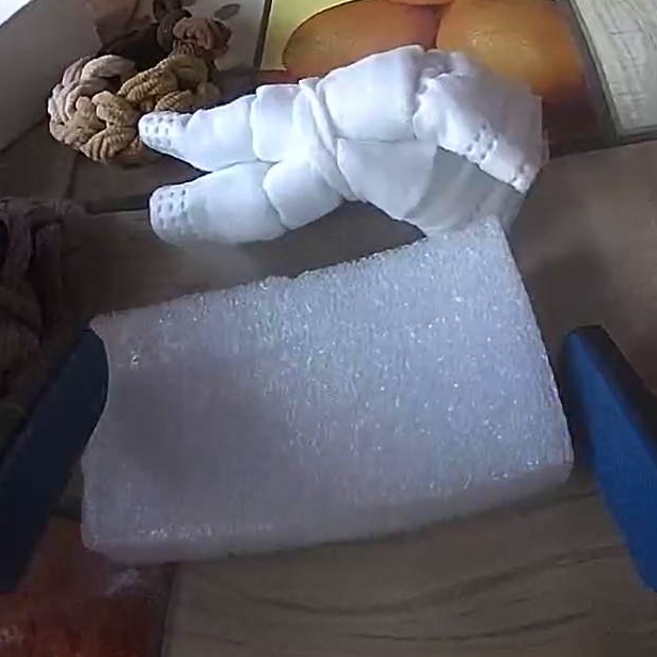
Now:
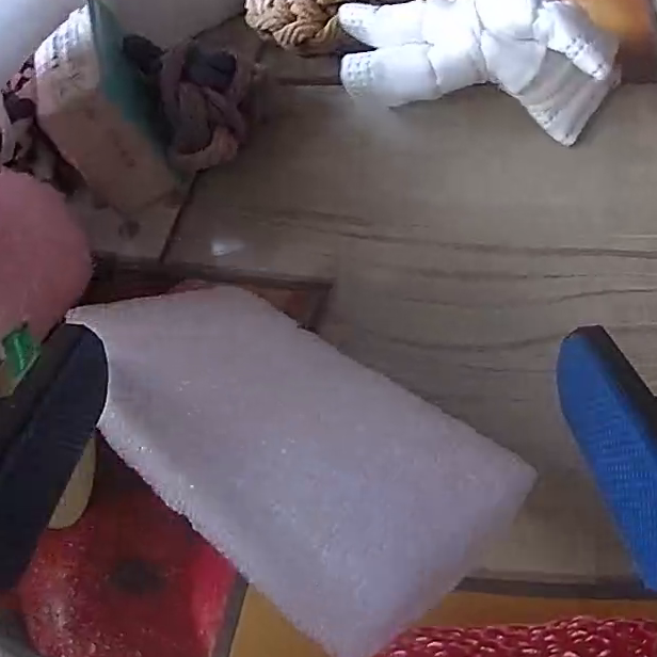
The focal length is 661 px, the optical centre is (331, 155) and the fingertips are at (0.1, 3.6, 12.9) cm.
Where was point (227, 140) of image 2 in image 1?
[20, 332]
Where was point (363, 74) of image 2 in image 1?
[178, 220]
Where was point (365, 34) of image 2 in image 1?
[178, 154]
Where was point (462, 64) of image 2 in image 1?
[311, 191]
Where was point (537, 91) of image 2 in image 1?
[429, 210]
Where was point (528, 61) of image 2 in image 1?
[410, 174]
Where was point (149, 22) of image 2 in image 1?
out of view
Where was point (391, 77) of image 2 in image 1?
[216, 218]
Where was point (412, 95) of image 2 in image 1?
[249, 238]
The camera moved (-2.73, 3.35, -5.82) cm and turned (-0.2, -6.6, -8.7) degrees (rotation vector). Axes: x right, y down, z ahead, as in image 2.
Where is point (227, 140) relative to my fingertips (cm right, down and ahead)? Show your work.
Same point in image 1: (20, 332)
Lens distortion: too large to triangulate
Estimated depth ≈ 19.4 cm
Right of the camera = (x - centre x) × depth / focal length = (227 - 331) × 19.4 / 661 = -3.1 cm
Down from the camera = (y - centre y) × depth / focal length = (140 - 155) × 19.4 / 661 = -0.4 cm
Offset = (right, down, depth) - fingertips = (-3.1, -0.4, 19.4) - (0.1, 3.6, 12.9) = (-3.2, -4.0, 6.5) cm
Between the fingers? no
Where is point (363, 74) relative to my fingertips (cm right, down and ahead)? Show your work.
Same point in image 1: (178, 220)
Lens distortion: small
Corrected for the turn = (178, 220) rotated by (0.2, 6.6, 8.7) degrees = (249, 199)
Disparity in y = 199 - 74 = 125 px
Pixels from centre = 199 - 155 = 44 px
Depth = (focal length × move down - pixels from centre × move ahead) / disparity = (661 × 3.35 - 44 × (-5.82)) / 125 = (2214.35 - (-256.08)) / 125 = 2470.43 / 125 = 19.8 cm
Right of the camera = (x - centre x) × depth / focal length = (363 - 331) × 19.8 / 661 = 1.0 cm
Down from the camera = (y - centre y) × depth / focal length = (74 - 155) × 19.8 / 661 = -2.4 cm
Offset = (right, down, depth) - fingertips = (1.0, -2.4, 19.8) - (0.1, 3.6, 12.9) = (0.9, -6.0, 6.9) cm
Between the fingers? no
